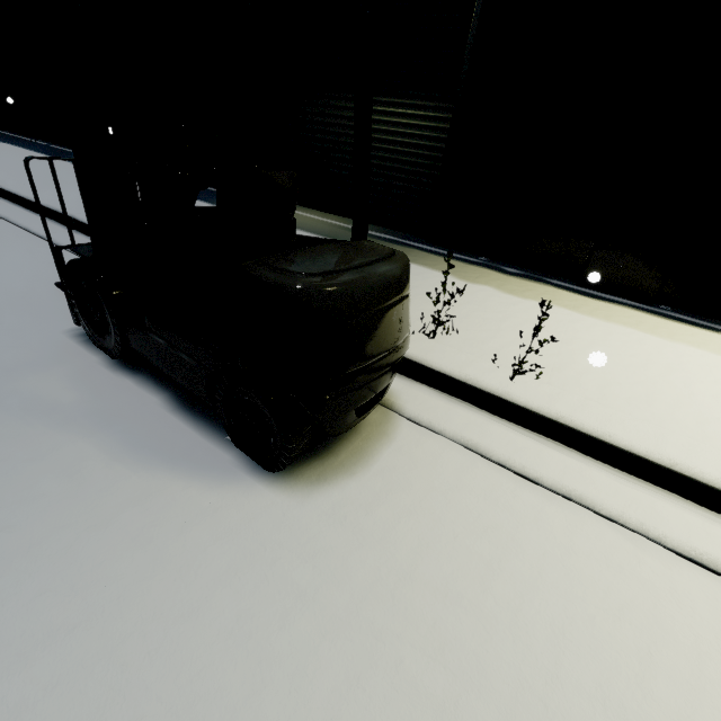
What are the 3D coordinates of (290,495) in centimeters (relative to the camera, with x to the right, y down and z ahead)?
(-38, 73, 195)

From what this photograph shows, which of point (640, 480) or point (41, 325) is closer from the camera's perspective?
point (640, 480)

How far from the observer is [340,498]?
196 cm

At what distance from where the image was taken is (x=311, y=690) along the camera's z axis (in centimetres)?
128

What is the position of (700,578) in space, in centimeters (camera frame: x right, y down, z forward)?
(174, 111, 184)

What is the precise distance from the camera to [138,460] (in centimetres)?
200

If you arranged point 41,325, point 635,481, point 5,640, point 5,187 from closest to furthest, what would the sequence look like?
1. point 5,640
2. point 635,481
3. point 41,325
4. point 5,187

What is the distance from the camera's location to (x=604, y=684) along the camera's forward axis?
1.40 meters

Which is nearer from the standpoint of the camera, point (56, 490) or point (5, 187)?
point (56, 490)

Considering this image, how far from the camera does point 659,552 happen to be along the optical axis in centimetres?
194

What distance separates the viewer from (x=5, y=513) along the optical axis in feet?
5.45

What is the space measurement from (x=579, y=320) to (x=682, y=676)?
11.0ft

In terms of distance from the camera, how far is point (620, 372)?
309 cm

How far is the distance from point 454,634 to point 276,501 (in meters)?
1.00

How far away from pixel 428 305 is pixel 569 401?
1.74 metres

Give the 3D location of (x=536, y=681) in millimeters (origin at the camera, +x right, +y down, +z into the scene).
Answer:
(675, 1227, 1380)

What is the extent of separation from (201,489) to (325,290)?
4.13 ft

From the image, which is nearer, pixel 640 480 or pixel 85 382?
pixel 640 480

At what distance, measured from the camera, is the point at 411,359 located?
288 centimetres

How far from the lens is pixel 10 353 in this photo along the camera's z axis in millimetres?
2664

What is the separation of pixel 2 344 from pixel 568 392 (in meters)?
4.27

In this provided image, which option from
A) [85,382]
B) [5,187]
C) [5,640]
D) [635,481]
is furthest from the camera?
[5,187]

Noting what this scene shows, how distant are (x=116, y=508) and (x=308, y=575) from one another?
0.99m
